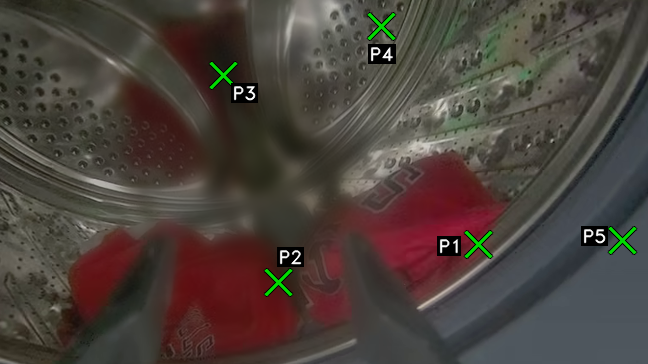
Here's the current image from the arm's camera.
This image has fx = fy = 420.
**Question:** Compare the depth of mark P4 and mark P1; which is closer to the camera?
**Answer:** mark P1

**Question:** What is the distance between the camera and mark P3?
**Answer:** 17.8 in

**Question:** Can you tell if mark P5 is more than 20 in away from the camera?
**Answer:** no

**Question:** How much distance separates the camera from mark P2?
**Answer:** 13.0 in

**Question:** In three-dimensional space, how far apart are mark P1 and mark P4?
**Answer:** 11.8 in

